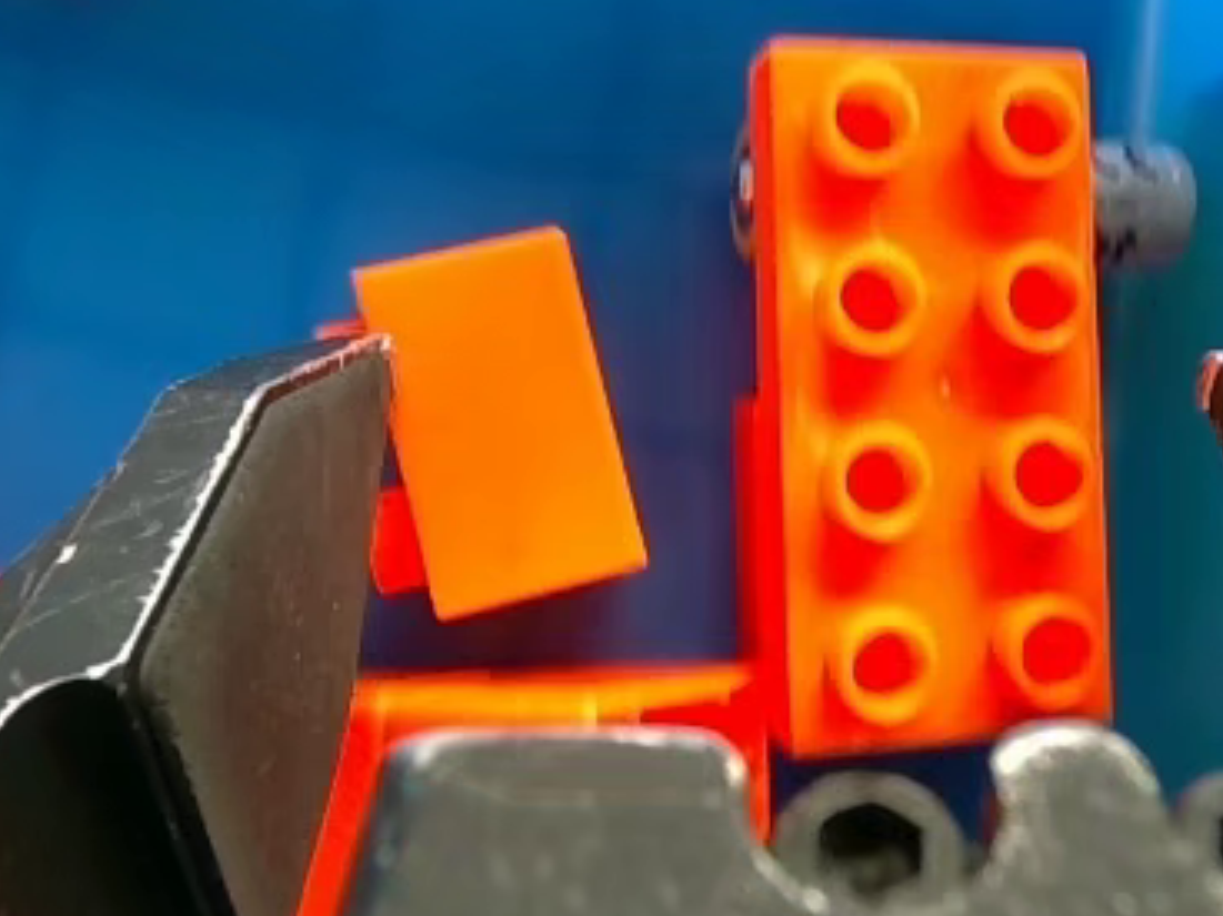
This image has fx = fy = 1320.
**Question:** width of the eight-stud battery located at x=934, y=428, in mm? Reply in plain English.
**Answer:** The breadth of the eight-stud battery located at x=934, y=428 is about 34 mm.

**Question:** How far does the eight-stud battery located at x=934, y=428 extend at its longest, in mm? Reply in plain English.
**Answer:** Measured along its longest side, the eight-stud battery located at x=934, y=428 is about 68 mm.

